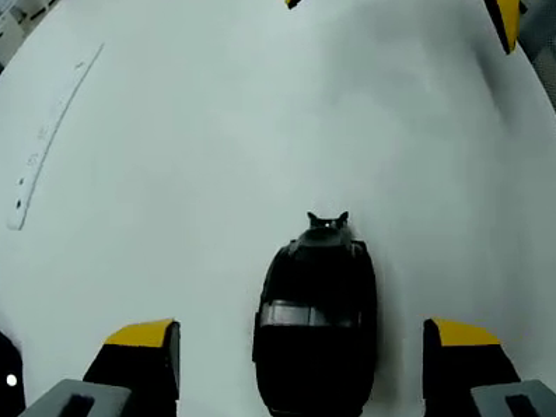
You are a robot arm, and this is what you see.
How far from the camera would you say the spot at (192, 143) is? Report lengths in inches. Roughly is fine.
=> ~10 inches
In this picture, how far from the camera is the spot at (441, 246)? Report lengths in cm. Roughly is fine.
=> ~18 centimeters
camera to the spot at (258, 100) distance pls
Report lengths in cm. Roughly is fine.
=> ~25 centimeters
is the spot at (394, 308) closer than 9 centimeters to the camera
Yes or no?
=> No
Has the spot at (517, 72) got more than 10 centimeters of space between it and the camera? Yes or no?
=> Yes
